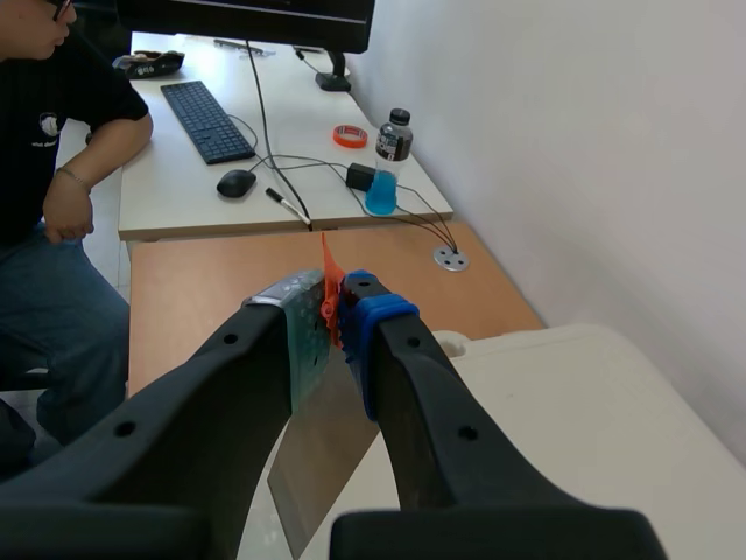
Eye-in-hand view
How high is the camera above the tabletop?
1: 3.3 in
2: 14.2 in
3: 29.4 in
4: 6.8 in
2
